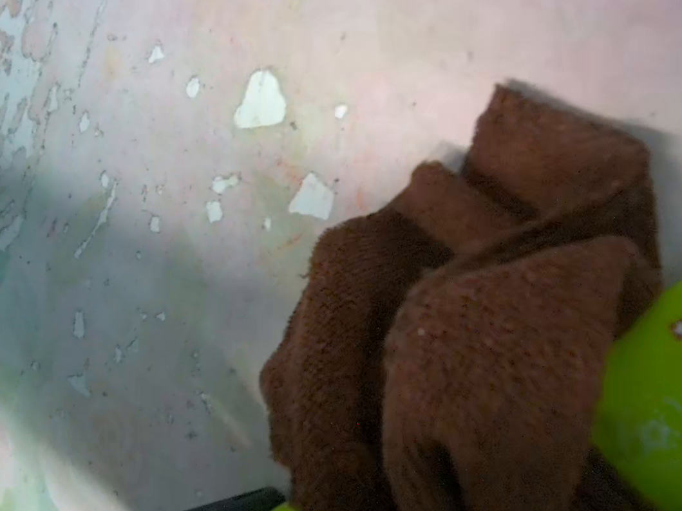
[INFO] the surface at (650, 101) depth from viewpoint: 8.6 centimetres.
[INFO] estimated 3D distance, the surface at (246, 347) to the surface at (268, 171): 5.5 centimetres.
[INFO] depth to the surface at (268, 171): 14.9 centimetres.
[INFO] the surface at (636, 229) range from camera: 8.0 centimetres.
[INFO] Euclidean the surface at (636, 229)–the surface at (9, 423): 28.8 centimetres.
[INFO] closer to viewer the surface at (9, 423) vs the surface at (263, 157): The surface at (263, 157).
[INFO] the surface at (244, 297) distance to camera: 15.4 centimetres.
